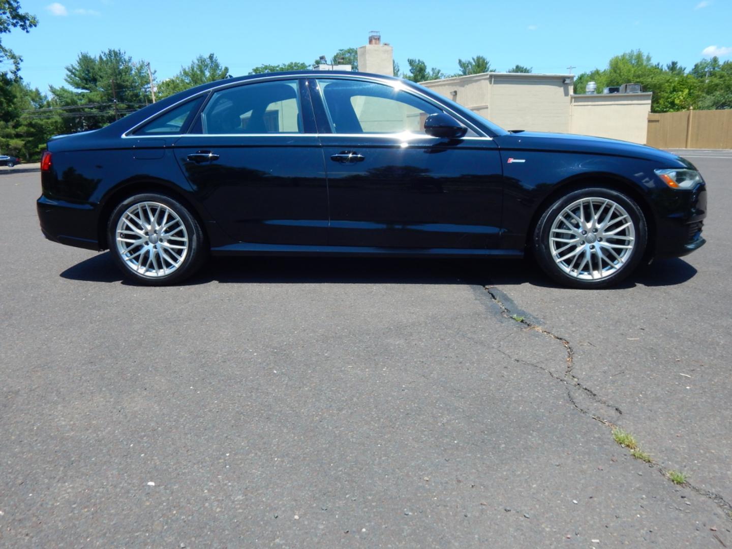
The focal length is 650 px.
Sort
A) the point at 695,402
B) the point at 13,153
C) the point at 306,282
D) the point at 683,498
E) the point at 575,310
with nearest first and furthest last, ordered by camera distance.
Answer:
the point at 683,498 < the point at 695,402 < the point at 575,310 < the point at 306,282 < the point at 13,153

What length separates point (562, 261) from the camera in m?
5.09

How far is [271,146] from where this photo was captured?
5.16 m

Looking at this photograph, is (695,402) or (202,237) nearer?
(695,402)

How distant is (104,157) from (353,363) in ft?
9.73

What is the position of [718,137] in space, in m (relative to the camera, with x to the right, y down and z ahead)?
(21.59, -8.40, 40.09)

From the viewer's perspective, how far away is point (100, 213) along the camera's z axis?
5371mm

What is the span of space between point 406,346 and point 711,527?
200 cm

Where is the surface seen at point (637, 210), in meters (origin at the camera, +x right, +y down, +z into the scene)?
(2.06, -0.48, 4.95)

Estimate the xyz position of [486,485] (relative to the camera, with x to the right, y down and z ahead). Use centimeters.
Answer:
(46, 82, 252)

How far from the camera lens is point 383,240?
5160mm

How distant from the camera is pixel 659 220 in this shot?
496 centimetres

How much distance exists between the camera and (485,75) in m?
29.8

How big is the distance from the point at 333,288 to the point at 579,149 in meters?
2.19

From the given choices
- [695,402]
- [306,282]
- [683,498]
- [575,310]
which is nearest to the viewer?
[683,498]

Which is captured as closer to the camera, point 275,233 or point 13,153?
point 275,233

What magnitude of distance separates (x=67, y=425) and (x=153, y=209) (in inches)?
103

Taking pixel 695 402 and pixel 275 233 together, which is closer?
pixel 695 402

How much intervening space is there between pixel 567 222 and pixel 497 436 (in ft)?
8.61

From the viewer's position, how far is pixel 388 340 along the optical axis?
406 cm

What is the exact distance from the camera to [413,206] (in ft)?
16.6

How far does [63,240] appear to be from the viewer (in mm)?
5520

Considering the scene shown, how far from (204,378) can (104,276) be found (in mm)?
2766
